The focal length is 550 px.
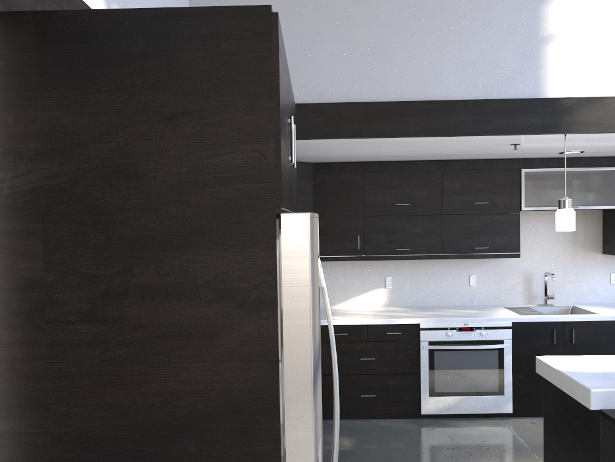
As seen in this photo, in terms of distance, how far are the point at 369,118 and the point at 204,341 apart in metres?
2.13

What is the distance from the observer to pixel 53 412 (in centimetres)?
114

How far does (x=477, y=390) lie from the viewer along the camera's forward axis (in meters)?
4.68

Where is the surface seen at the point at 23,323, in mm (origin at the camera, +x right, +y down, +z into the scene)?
(-591, 193, 1134)

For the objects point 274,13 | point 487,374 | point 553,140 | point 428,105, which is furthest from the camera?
point 487,374

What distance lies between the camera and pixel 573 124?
9.78ft

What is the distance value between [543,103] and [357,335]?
250 centimetres

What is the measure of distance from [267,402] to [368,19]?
8.07 ft

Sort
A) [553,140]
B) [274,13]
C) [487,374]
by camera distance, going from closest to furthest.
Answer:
[274,13] → [553,140] → [487,374]

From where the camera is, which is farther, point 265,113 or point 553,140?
point 553,140

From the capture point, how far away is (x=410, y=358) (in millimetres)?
4709

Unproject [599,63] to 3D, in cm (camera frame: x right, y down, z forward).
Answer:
(160, -92, 300)

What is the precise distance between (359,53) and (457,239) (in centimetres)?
251

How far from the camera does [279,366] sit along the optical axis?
113 cm

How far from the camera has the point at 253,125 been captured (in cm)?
112

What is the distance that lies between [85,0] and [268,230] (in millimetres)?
1049

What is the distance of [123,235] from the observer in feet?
3.69

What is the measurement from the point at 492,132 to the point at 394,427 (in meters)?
2.71

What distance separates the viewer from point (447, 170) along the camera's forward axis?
5.01 meters

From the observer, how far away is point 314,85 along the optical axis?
119 inches

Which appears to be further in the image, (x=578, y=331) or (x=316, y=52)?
(x=578, y=331)

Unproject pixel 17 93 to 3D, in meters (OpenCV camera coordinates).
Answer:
(-0.59, -0.28, 1.12)
